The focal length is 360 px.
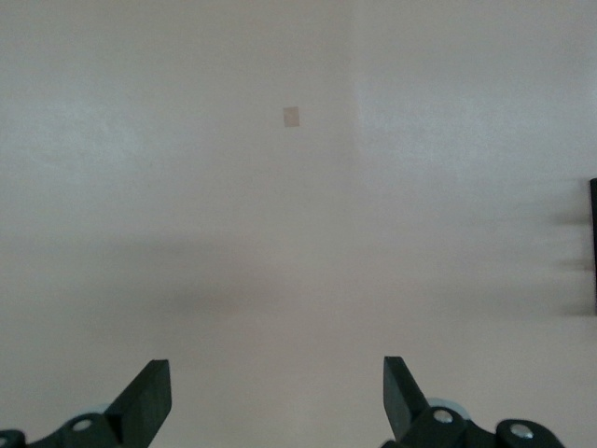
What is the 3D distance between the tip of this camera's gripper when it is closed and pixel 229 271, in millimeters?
445

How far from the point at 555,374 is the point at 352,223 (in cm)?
43.0

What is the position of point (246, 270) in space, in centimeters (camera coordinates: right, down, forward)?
(-9.0, 6.9, 59.6)

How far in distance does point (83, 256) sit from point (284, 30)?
49.0 centimetres

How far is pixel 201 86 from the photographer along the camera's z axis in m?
0.565

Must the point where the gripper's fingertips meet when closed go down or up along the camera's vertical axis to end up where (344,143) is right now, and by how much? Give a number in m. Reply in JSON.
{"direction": "up", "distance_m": 0.196}

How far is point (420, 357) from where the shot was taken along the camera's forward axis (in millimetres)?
605

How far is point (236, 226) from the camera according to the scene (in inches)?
23.16

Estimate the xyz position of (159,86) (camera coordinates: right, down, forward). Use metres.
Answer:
(-0.223, -0.223, 0.566)

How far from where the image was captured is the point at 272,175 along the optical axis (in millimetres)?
578

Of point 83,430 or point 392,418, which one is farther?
point 392,418

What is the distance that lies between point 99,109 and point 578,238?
79.7cm

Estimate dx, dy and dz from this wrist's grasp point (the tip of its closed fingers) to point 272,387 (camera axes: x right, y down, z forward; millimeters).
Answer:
(-39, 211, 453)

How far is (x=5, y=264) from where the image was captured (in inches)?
23.72

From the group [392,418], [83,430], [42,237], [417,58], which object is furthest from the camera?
[42,237]

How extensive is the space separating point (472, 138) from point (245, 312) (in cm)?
46.0

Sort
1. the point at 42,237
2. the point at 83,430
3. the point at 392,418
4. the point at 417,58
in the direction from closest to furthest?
the point at 83,430
the point at 392,418
the point at 417,58
the point at 42,237

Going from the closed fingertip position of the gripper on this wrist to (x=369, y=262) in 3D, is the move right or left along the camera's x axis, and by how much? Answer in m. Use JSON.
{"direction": "right", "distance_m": 0.122}

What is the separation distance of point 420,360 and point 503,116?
1.367 feet

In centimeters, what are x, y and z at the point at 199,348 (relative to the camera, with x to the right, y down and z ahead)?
(-17.4, 20.5, 61.2)

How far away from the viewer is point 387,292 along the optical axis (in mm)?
595

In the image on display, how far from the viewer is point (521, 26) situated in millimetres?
545

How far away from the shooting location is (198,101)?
0.568 meters

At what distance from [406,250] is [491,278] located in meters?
0.148

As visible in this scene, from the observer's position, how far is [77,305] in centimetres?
60.8

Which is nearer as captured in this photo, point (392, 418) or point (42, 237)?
point (392, 418)

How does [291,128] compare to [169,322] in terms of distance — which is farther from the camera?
[169,322]
